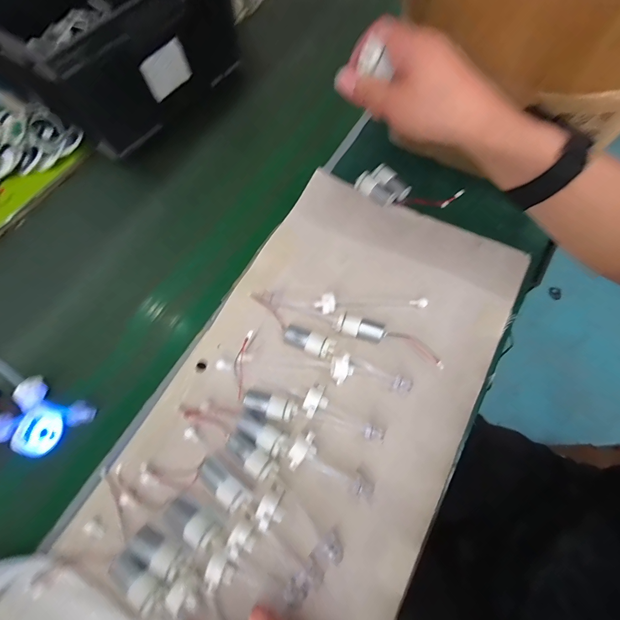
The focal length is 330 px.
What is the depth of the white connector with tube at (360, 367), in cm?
38.5
